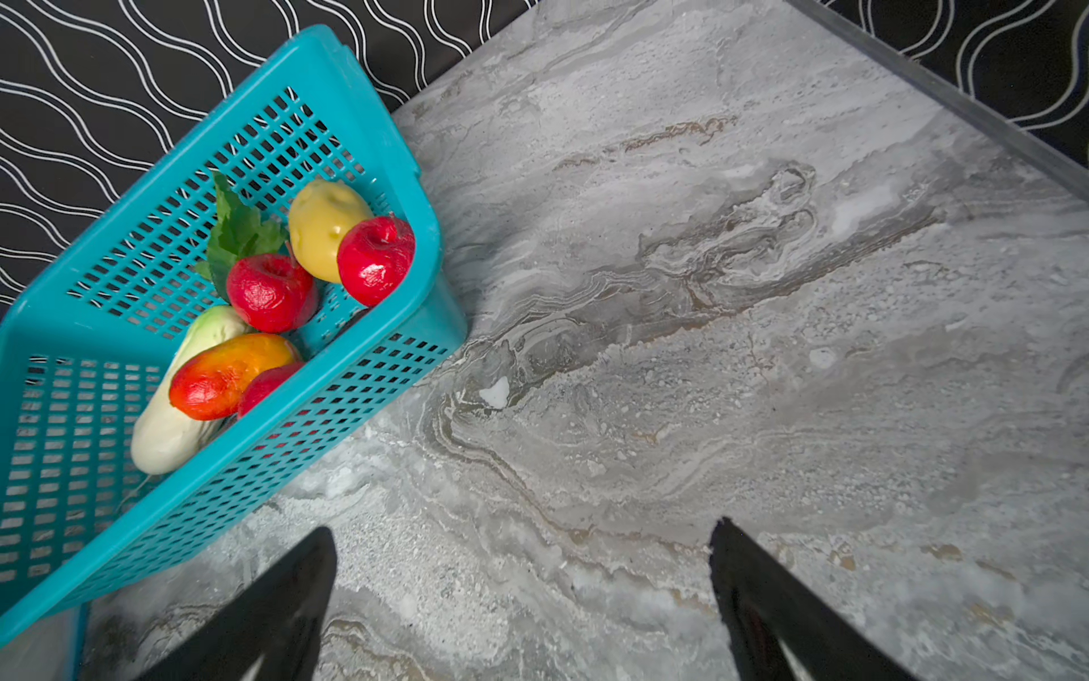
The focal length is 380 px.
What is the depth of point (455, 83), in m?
0.370
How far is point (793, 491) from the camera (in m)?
0.177
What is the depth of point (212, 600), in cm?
27.5
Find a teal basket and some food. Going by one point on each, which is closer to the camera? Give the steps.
Teal basket: pixel (92, 330), depth ≈ 33.0 cm
Food: pixel (330, 209), depth ≈ 28.6 cm
Comparison: 28.6 < 33.0
Answer: food
